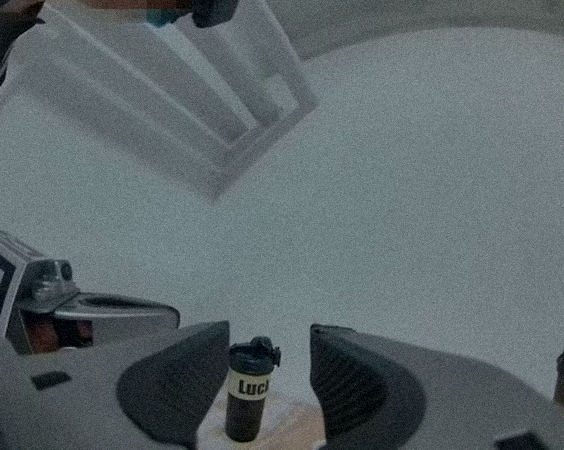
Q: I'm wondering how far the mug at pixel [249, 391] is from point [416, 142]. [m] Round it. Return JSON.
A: {"result_m": 0.77}
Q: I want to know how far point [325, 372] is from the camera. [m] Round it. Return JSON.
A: {"result_m": 0.09}
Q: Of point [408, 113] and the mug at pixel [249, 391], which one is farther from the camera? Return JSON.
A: {"result": "point [408, 113]"}
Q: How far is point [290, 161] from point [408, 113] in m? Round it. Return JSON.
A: {"result_m": 0.46}
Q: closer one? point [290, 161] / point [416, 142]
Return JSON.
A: {"result": "point [416, 142]"}
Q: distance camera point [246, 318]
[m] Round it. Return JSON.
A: {"result_m": 0.60}
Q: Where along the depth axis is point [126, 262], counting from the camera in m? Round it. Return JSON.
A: {"result_m": 0.55}
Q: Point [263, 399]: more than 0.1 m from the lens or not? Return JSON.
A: {"result": true}
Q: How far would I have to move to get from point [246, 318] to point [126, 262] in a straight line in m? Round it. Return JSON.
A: {"result_m": 0.46}
